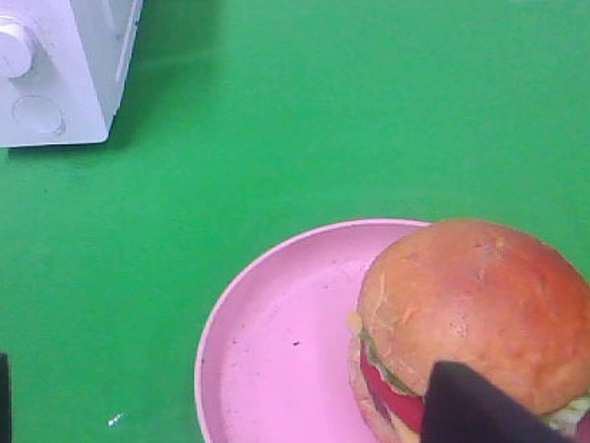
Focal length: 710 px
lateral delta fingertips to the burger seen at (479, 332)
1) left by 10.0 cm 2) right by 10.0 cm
2
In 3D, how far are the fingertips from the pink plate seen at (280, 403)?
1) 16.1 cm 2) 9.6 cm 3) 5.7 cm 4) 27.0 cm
4
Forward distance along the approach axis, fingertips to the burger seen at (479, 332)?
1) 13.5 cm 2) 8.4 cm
1
